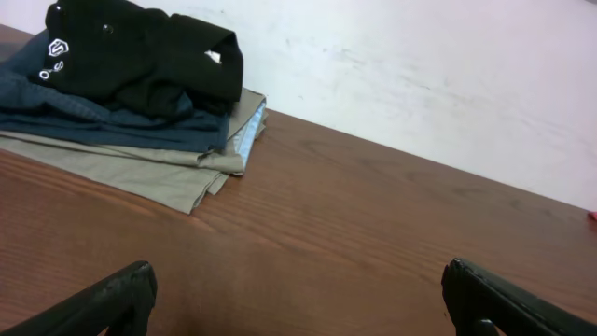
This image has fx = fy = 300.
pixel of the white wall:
420,75
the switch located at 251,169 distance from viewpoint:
No switch visible
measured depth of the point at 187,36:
41 centimeters
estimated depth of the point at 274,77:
56 centimeters
